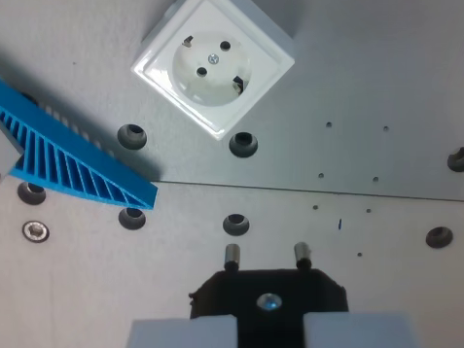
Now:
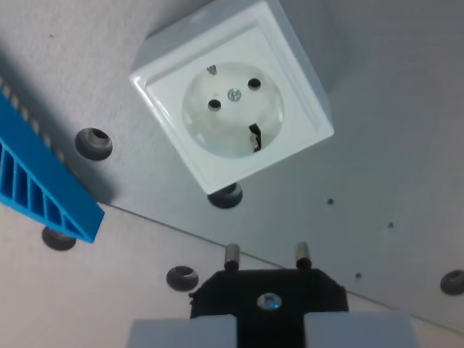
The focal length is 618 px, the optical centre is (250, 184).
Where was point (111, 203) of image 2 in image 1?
[160, 179]
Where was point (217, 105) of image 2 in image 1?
[204, 71]
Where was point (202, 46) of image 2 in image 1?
[173, 28]
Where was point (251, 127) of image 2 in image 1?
[234, 79]
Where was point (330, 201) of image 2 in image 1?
[328, 124]
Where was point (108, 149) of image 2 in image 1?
[144, 138]
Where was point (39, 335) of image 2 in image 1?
[143, 304]
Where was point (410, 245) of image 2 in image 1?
[408, 140]
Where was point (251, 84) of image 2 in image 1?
[222, 46]
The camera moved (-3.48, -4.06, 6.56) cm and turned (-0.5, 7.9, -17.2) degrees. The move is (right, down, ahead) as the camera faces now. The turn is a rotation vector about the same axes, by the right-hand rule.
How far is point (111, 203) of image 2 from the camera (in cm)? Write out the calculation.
Same point in image 1: (160, 179)
Lens distortion: small
With the camera's turn undone = (160, 179) rotated by (0.5, -7.9, 17.2) degrees = (78, 133)
Shift in y = 133 − 203 = -70 px
Pixels from centre = 133 − 184 = -51 px
Depth = (focal length × move down − pixels from centre × move ahead) ÷ shift = (618 × (-4.06) − (-51) × 6.56) ÷ (-70) = (-2509.08 − (-334.56)) ÷ (-70) = -2174.52 ÷ (-70) = 31.1 cm
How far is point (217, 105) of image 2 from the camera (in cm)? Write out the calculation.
Same point in image 1: (204, 71)
Lens distortion: small
With the camera's turn undone = (204, 71) rotated by (0.5, -7.9, 17.2) degrees = (155, 42)
Shift in y = 42 − 105 = -63 px
Pixels from centre = 42 − 184 = -142 px
Depth = (focal length × move down − pixels from centre × move ahead) ÷ shift = (618 × (-4.06) − (-142) × 6.56) ÷ (-63) = (-2509.08 − (-931.52)) ÷ (-63) = -1577.56 ÷ (-63) = 25.0 cm
